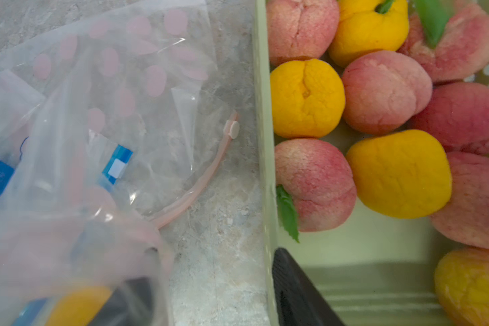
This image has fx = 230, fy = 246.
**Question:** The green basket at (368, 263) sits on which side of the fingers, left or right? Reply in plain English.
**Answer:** In this image, the green basket at (368, 263) sits on the gripper's right.

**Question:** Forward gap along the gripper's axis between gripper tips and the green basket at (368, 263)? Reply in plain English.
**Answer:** In the pointing direction, the distance still to close between the jaws and the green basket at (368, 263) is 7.1 centimeters.

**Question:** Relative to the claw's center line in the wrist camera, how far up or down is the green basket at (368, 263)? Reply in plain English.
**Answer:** In the wrist view, the vertical jog that puts the tool tip in line with the green basket at (368, 263) is 10.1 centimeters down.

